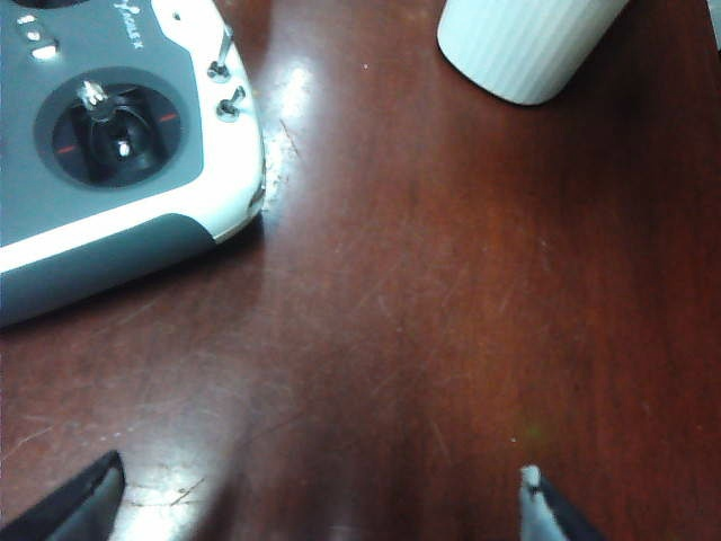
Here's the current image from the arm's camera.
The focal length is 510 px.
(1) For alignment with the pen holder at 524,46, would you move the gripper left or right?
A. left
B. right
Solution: B
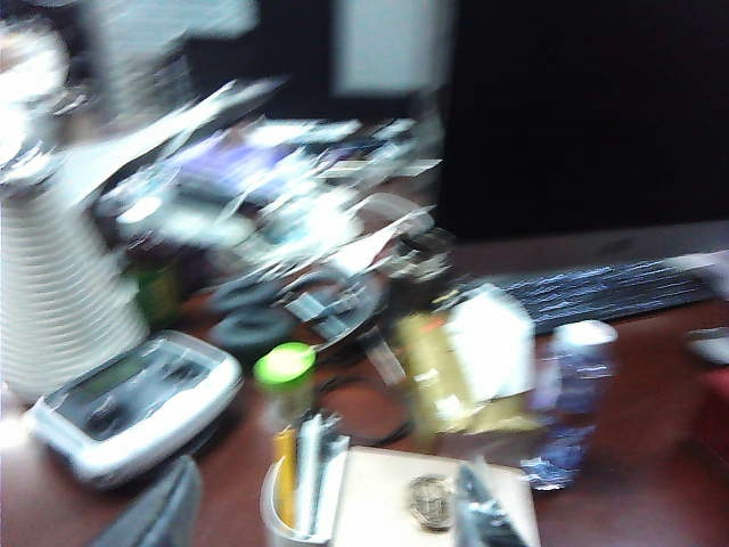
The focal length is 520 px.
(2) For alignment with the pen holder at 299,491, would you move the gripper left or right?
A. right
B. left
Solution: B
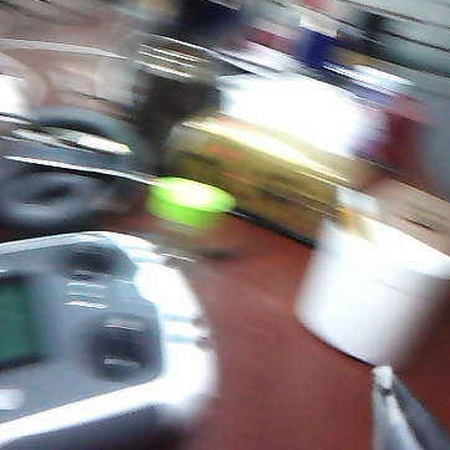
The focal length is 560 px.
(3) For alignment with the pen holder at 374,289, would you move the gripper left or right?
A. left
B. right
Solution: B
